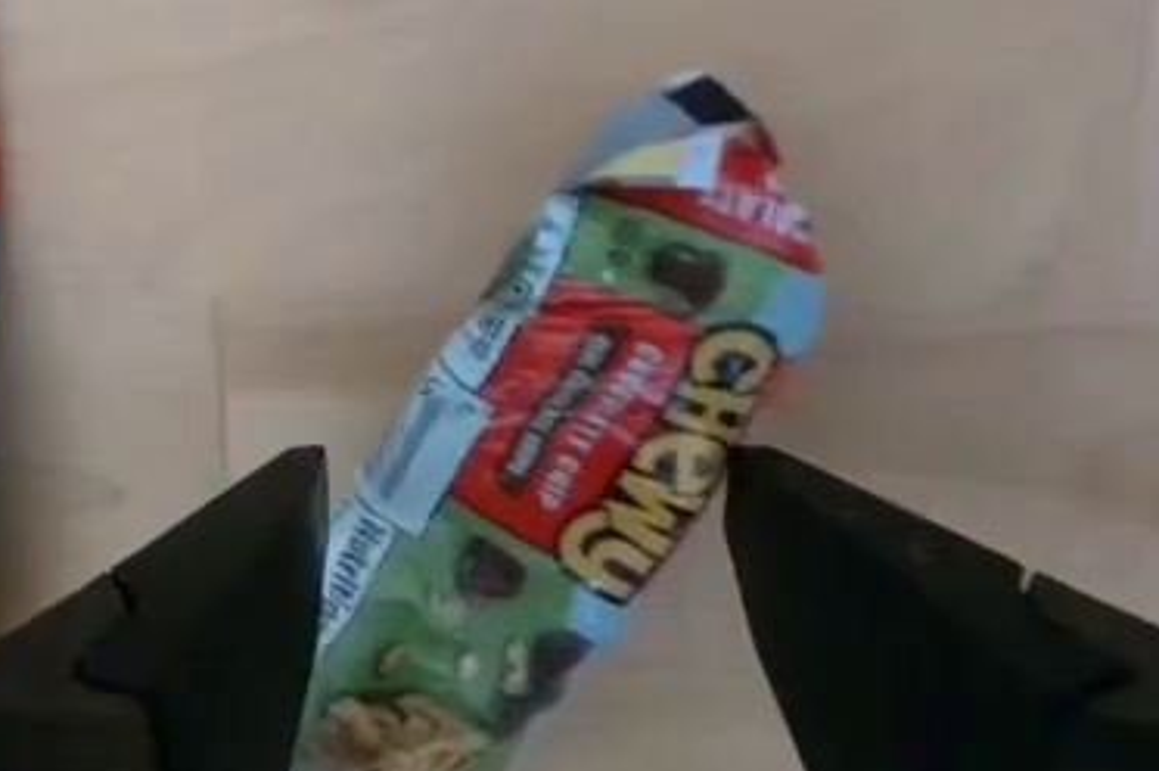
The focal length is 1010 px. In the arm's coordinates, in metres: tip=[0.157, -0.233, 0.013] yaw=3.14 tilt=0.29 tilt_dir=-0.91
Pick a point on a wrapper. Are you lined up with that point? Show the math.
Wrapper: pixel (535, 489)
Spot straight below the gripper: (532, 487)
Error right in the image ≈ 0.001 m
Error up in the image ≈ 0.001 m
Image right, in the arm's axes = (cos(yaw), sin(yaw)) = (cos(3.14), sin(3.14)) = (-1.000, 0.002)
Image up, in the arm's axes = (-sin(yaw), cos(yaw)) = (-0.002, -1.000)
Move = error right · image right + error up · image up = 0.001 · (-1.000, 0.002) + 0.001 · (-0.002, -1.000) = (-0.001, -0.001) m
Target = tip + move = (0.157, -0.233) + (-0.001, -0.001) = (0.156, -0.234) m
Length of the move = √((-0.001)² + (-0.001)²) = 0.001 m
Lined up (within 0.02 m)? 0.001 < 0.02, so yes
